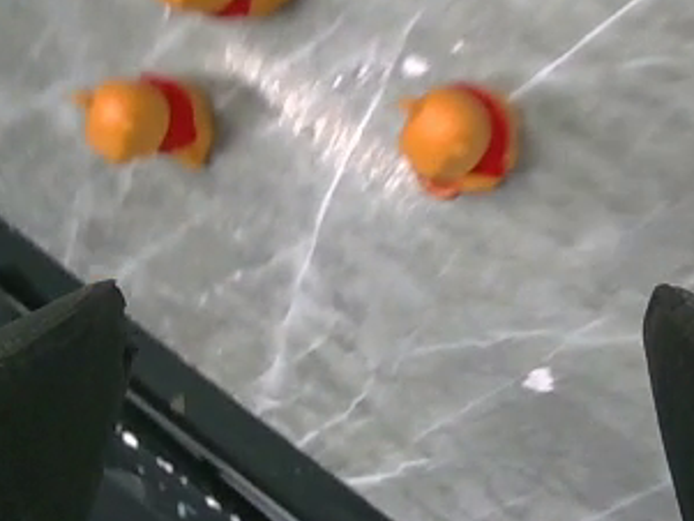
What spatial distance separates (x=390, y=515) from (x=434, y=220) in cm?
10.4

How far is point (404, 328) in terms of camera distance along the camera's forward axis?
0.986 feet

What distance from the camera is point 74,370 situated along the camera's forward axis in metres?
0.13

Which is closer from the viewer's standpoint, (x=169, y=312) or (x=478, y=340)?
(x=478, y=340)

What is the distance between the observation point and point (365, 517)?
32.2 cm

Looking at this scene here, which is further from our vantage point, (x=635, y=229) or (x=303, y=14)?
(x=303, y=14)

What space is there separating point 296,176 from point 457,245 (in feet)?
0.19

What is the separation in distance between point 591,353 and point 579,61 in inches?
3.55

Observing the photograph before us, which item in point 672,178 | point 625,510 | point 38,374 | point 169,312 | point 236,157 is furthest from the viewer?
point 169,312

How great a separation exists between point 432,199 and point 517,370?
61 mm

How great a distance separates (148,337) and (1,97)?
0.10 meters

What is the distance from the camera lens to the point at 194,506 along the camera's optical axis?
1.123ft

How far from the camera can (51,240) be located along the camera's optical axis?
13.53 inches

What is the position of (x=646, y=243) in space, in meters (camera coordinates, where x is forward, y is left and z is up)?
(0.267, -0.090, 0.005)

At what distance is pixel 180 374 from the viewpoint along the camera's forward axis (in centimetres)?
33.7

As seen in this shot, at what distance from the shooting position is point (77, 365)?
132mm

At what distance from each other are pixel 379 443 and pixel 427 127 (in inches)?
4.85

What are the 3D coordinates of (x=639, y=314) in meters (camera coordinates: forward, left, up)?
(0.272, -0.089, -0.016)

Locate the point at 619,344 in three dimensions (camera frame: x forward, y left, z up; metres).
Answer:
(0.276, -0.084, -0.026)

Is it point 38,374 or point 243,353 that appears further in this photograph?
point 243,353

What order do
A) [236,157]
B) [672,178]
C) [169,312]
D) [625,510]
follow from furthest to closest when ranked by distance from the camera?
[169,312] → [236,157] → [625,510] → [672,178]

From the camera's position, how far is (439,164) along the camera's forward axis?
0.790ft

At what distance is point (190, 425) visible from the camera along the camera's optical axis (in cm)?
34.1
